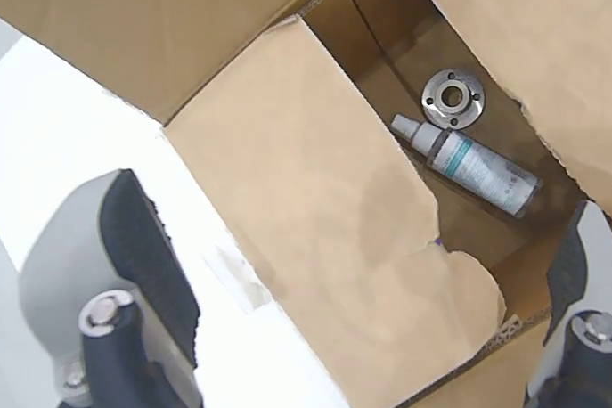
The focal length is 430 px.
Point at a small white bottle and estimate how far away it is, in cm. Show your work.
Location: (468, 165)
Opposite edges: (393, 120), (532, 201)
Size in the image = sqrt((532 - 393)^2 + (201 - 120)^2) = 161 px
True size: about 13.8 cm
Distance = focal length * true size / size in the image = 430 * 13.8 / 161 = 36.9 cm
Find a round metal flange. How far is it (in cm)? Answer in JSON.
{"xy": [453, 94], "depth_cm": 39.6}
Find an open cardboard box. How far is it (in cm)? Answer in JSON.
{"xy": [608, 43], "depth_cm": 23.8}
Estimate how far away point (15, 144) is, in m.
0.510
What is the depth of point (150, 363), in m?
0.077
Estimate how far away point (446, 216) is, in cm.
40.2
